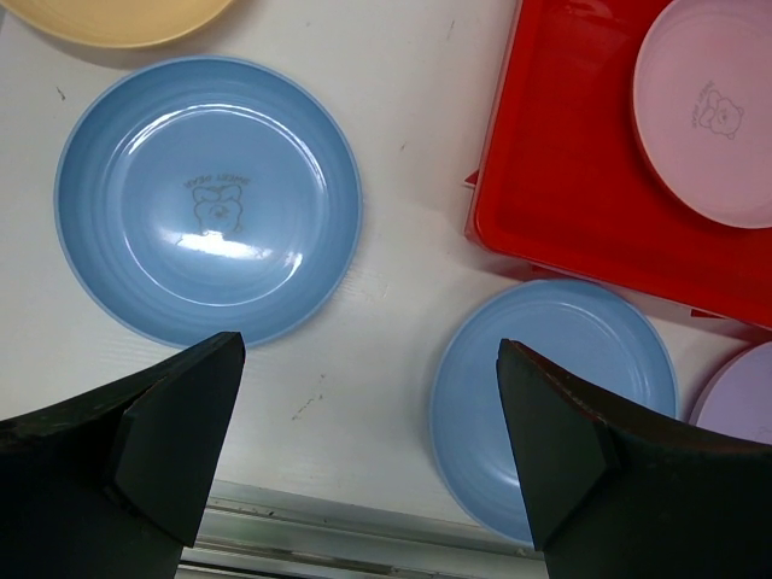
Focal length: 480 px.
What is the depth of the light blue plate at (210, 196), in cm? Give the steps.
Physical span ≈ 19.8 cm
Opposite edges: (56, 201), (361, 201)
Span in the image = 361 − 56 = 305 px
Depth = focal length × physical span ÷ span in the image = 480 × 19.8 ÷ 305 = 31.2 cm
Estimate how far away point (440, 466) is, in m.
0.337
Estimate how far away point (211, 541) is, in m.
0.342
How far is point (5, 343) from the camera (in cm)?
31.8
